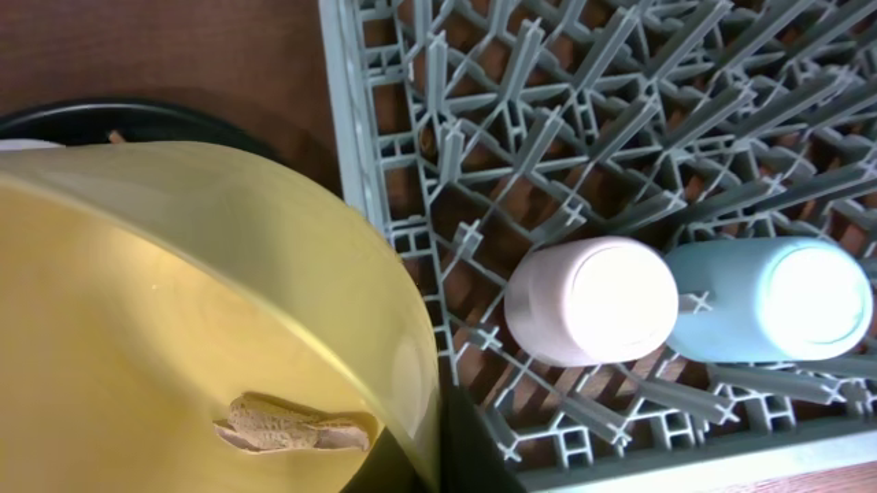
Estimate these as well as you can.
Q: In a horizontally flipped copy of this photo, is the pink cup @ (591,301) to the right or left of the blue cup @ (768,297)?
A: right
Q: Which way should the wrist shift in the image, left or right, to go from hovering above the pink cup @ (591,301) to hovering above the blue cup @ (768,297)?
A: right
